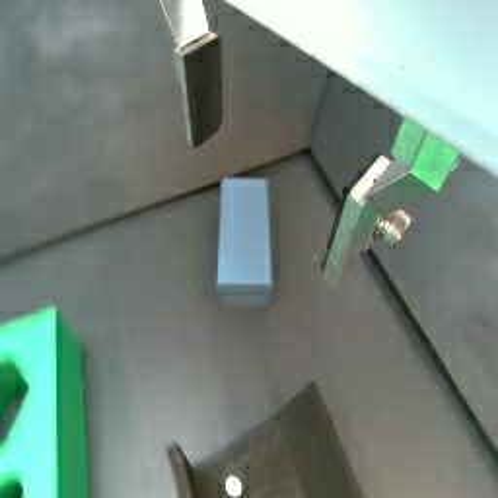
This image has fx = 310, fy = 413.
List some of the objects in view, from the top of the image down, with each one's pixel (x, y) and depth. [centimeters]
1. green plastic block: [430, 160]; 8.8 cm
2. blue rectangular block: [244, 275]; 27.3 cm
3. green plastic block: [43, 454]; 19.0 cm

